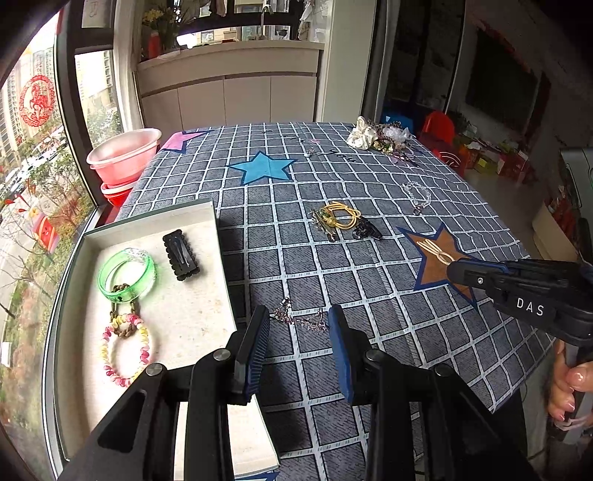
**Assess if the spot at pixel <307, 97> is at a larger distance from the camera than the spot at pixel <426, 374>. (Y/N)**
Y.

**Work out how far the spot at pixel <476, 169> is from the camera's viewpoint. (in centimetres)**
197.8 cm.

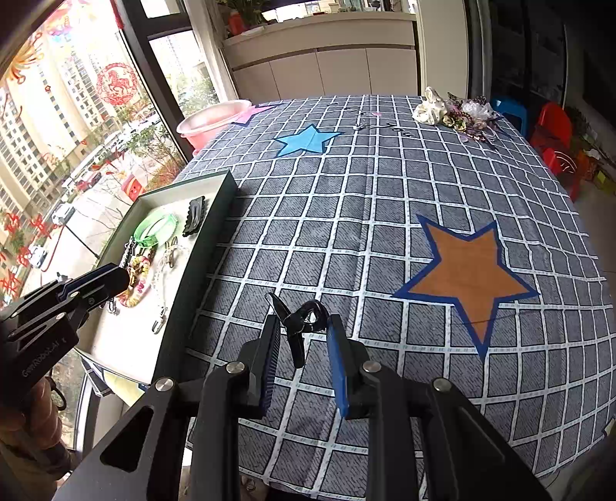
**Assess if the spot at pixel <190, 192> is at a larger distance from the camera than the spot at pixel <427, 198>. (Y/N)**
Y.

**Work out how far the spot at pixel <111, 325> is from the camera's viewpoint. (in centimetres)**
23.6 cm.

